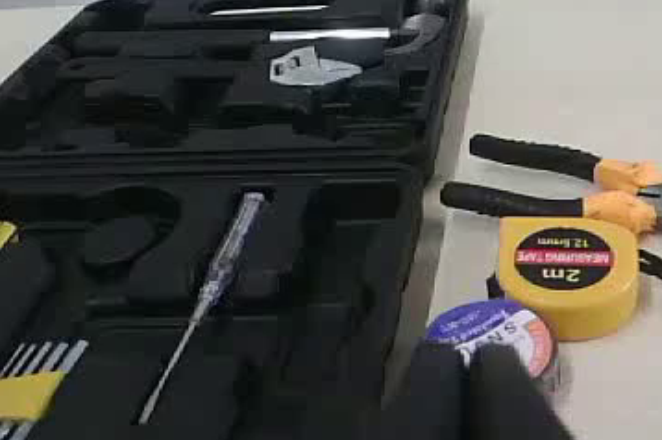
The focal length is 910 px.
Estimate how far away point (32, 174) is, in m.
0.46
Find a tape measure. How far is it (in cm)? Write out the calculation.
Location: (570, 268)
Edges: (497, 276), (636, 281)
Apparent size = √((636 − 497)² + (281 − 276)²) = 139 px
Actual size ≈ 5.5 cm
Distance = focal length × actual size ÷ apparent size = 910 × 5.5 ÷ 139 = 36.0 cm
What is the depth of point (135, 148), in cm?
47.3
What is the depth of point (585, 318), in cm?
35.4
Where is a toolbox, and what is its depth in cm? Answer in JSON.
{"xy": [121, 145], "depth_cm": 47.7}
